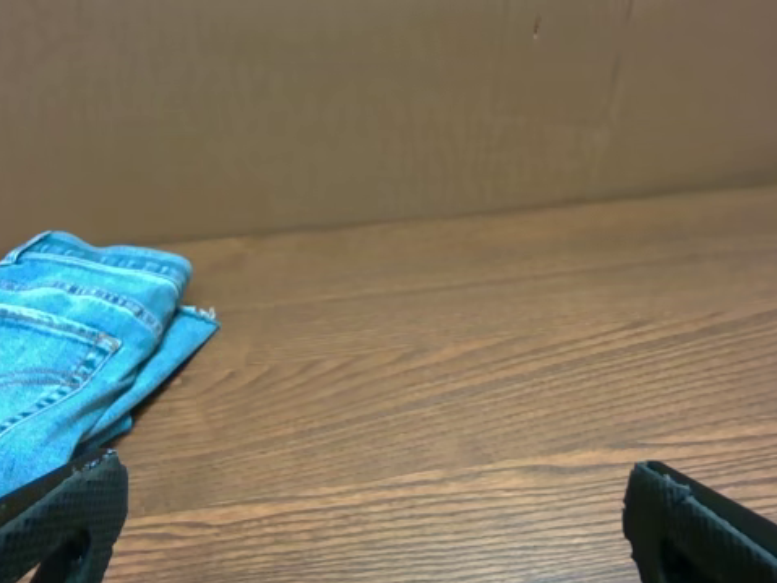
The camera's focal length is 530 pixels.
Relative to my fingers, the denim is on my left.
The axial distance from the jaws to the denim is 210 mm.
